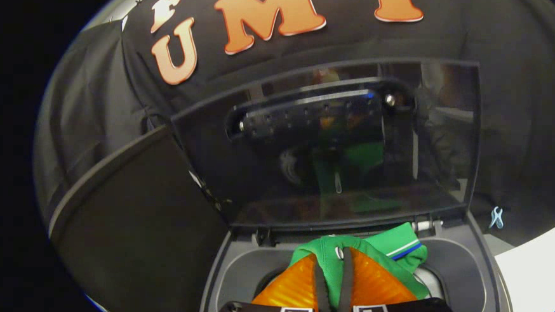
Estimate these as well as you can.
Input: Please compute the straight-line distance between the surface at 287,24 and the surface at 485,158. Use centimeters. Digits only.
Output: 99.7
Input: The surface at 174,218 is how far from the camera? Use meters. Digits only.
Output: 0.284
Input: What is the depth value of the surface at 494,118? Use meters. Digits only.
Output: 0.447
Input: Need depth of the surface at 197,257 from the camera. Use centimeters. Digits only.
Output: 28.5
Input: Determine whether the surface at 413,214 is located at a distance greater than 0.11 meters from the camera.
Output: Yes.
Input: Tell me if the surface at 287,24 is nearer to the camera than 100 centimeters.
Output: Yes.
